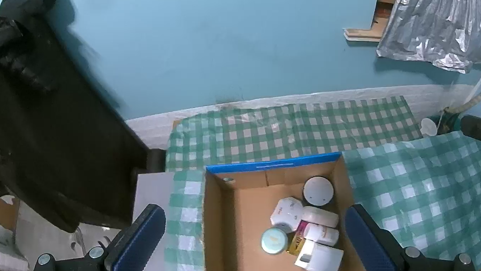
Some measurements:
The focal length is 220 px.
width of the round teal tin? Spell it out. five centimetres
